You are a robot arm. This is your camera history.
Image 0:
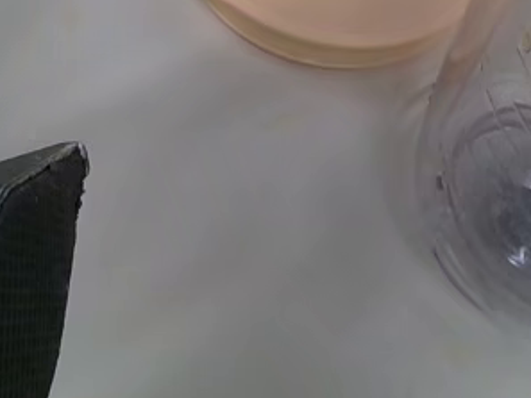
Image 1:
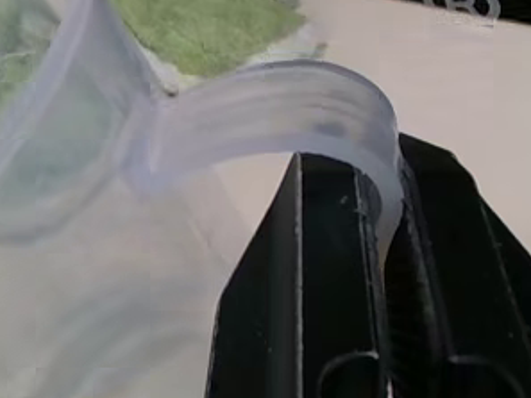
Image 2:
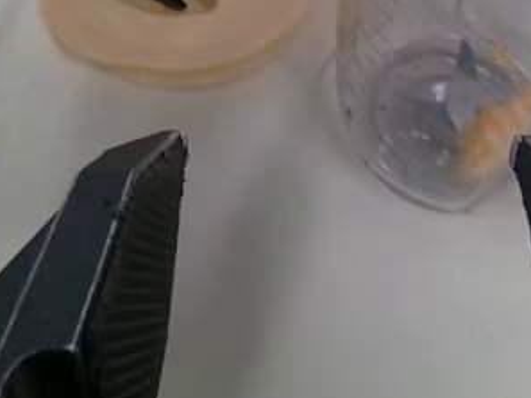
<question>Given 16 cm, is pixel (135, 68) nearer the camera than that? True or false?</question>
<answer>false</answer>
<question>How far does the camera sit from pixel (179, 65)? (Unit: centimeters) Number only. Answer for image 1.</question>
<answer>26.1</answer>
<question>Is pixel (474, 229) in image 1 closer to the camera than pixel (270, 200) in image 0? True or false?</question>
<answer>true</answer>
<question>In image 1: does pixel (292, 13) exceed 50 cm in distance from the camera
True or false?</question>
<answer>false</answer>
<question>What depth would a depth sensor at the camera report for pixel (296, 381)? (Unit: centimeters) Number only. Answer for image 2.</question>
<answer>26.7</answer>
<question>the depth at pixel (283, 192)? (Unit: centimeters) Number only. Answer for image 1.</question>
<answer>7.6</answer>
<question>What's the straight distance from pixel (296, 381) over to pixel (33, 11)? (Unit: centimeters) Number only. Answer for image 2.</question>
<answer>20.6</answer>
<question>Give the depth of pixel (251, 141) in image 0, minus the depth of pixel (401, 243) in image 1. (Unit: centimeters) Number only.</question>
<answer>17.5</answer>
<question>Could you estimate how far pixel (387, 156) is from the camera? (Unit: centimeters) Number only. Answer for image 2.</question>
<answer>28.8</answer>
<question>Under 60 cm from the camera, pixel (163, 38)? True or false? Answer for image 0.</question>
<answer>true</answer>
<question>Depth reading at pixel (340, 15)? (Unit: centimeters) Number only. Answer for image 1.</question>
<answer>28.9</answer>
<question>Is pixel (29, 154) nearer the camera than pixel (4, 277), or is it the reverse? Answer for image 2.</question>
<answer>pixel (4, 277)</answer>
